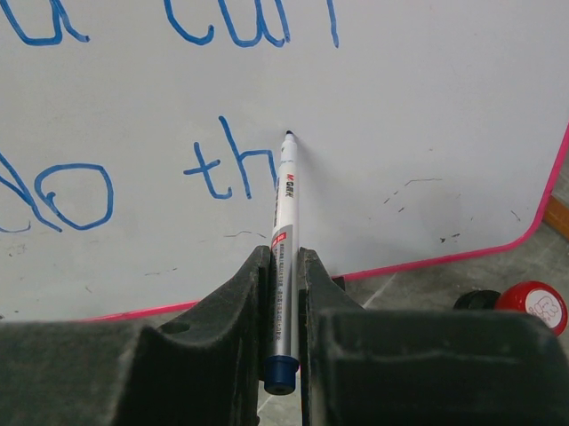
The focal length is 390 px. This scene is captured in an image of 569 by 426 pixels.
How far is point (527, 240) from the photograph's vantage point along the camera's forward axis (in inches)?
12.32

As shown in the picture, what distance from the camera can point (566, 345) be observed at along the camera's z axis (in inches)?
11.27

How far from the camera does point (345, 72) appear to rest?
181 mm

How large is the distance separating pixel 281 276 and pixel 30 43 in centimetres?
14.3

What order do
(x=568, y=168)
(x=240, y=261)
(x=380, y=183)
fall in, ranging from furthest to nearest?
1. (x=568, y=168)
2. (x=240, y=261)
3. (x=380, y=183)

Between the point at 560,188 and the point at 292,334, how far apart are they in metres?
0.336

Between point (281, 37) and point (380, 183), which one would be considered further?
point (380, 183)

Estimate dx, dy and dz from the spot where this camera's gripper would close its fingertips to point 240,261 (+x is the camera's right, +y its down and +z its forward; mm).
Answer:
(-29, 13, 97)

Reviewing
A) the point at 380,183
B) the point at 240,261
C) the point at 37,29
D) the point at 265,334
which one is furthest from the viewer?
the point at 240,261

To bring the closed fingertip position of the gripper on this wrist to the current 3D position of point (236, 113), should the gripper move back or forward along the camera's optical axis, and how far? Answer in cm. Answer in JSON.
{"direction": "forward", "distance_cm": 3.9}

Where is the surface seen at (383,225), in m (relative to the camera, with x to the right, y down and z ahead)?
(0.065, 0.008, 0.248)

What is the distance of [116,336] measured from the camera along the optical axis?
0.120 feet

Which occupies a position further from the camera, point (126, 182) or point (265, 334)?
point (126, 182)

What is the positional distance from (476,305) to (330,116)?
0.180 meters

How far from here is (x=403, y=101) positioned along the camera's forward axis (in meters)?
0.194

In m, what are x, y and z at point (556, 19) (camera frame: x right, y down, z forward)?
(0.135, -0.096, 0.182)

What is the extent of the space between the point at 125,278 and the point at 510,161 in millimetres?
249

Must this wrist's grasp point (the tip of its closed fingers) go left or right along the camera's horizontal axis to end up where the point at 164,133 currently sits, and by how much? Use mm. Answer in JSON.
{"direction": "left", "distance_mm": 60}

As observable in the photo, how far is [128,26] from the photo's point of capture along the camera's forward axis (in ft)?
0.532

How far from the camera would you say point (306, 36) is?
0.559 ft

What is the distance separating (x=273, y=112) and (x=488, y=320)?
0.169 m

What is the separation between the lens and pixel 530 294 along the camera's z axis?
8.72 inches

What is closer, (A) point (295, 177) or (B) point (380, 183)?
(A) point (295, 177)

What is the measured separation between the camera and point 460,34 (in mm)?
178

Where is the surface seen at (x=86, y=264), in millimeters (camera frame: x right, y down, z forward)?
(-115, 30, 230)

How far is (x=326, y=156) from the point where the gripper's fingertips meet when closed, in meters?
0.079
